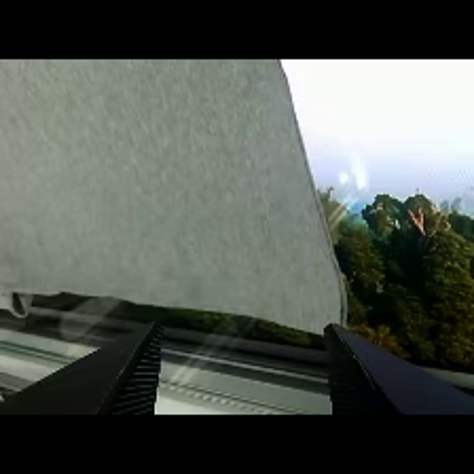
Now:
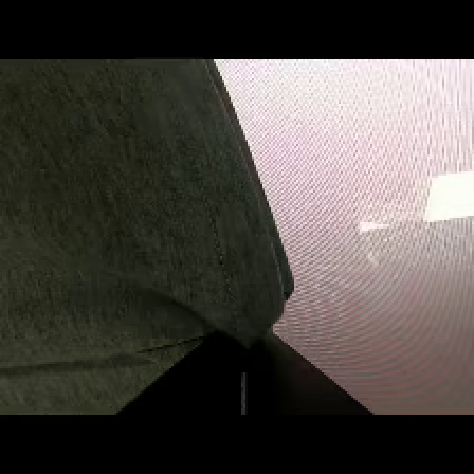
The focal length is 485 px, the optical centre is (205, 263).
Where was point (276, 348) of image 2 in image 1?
on the gripper
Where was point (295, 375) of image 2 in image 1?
on the gripper
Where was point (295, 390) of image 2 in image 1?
on the gripper
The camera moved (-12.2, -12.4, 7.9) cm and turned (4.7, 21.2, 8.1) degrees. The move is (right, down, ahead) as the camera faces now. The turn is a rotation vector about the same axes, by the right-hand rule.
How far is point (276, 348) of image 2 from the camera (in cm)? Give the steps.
In image 1: it moves with the camera, so can't triangulate
Depth by eye ≈ 13.9 cm
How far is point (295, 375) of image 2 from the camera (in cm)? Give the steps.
In image 1: it moves with the camera, so can't triangulate
Depth by eye ≈ 11.8 cm
